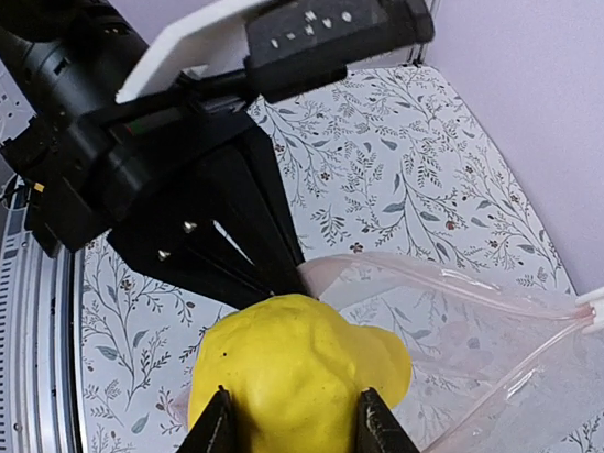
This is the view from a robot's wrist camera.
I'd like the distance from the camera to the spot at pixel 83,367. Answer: The depth is 15 in.
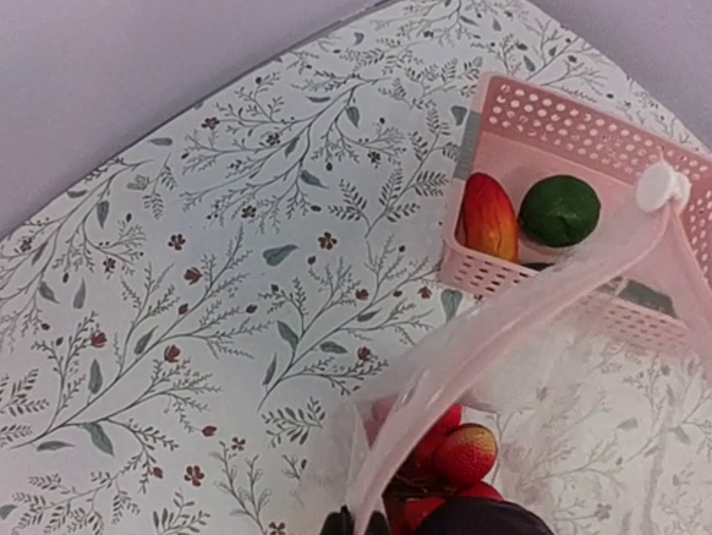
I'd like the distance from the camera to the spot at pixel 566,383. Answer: The depth is 16 in.
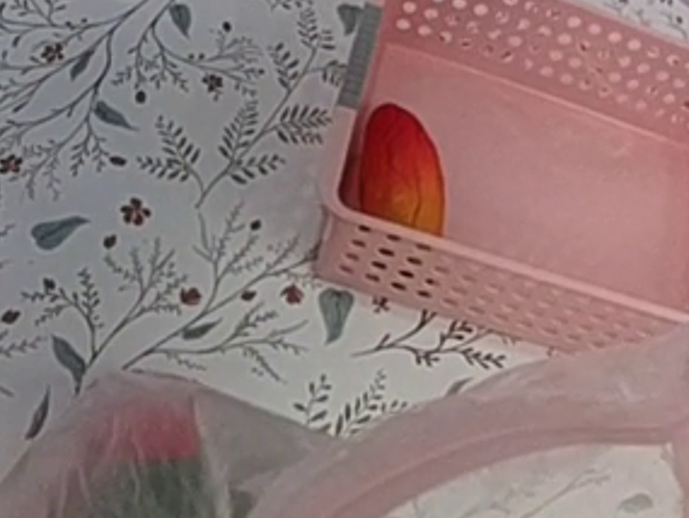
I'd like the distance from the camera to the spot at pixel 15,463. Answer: The depth is 15 in.
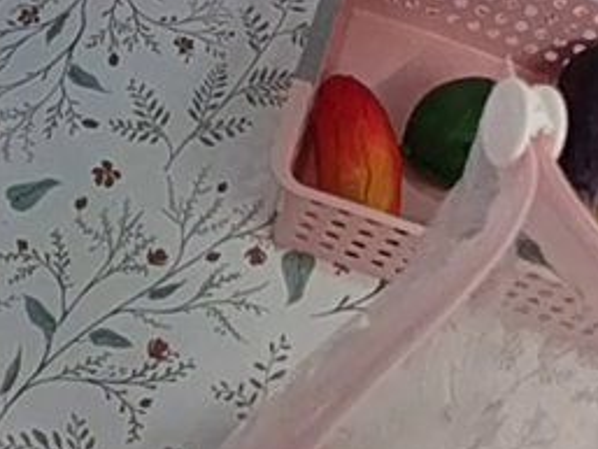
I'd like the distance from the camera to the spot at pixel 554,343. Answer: The depth is 18 in.
